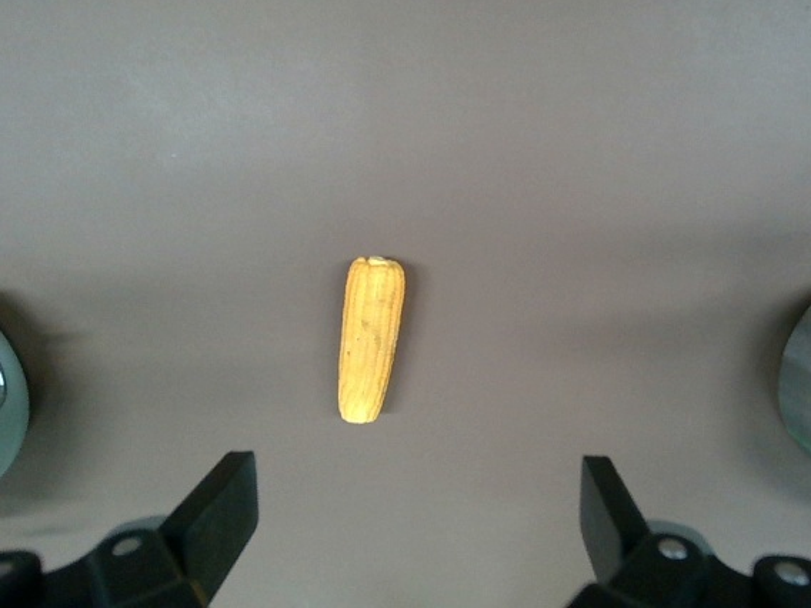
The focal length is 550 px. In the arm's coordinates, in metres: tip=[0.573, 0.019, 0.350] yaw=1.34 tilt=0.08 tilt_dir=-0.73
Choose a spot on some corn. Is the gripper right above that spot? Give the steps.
Corn: pixel (376, 283)
Spot straight below the gripper: (459, 261)
Offset right in the picture ≈ -0.070 m
Offset up in the picture ≈ -0.010 m
Picture right, in the arm's axes = (cos(yaw), sin(yaw)) = (cos(1.34), sin(1.34)) = (0.229, 0.973)
Picture up, in the arm's axes = (-sin(yaw), cos(yaw)) = (-0.973, 0.229)
Move = offset right · picture right + offset up · picture up = -0.070 · (0.229, 0.973) + (-0.010) · (-0.973, 0.229) = (-0.006, -0.070) m
Goal = tip + move = (0.573, 0.019) + (-0.006, -0.070) = (0.567, -0.051) m
Distance to move = √((-0.006)² + (-0.070)²) = 0.070 m
Lined up (within 0.02 m)? 0.070 ≥ 0.02, so no
